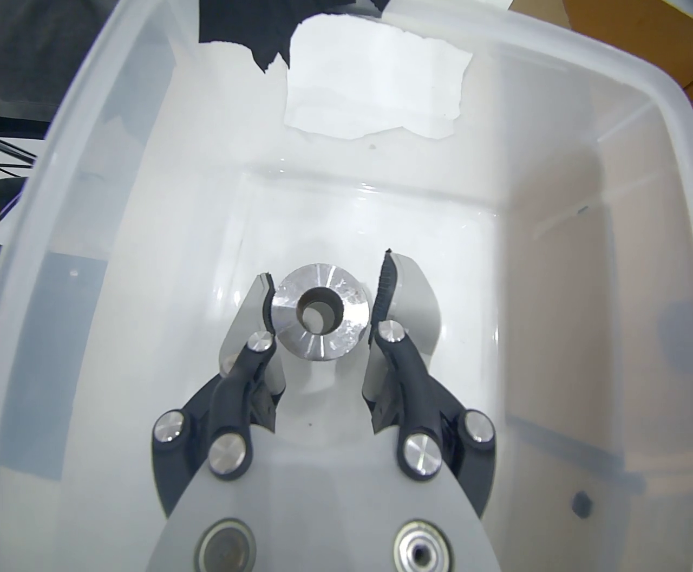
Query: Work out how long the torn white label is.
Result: The longest measurement of the torn white label is around 0.069 m.
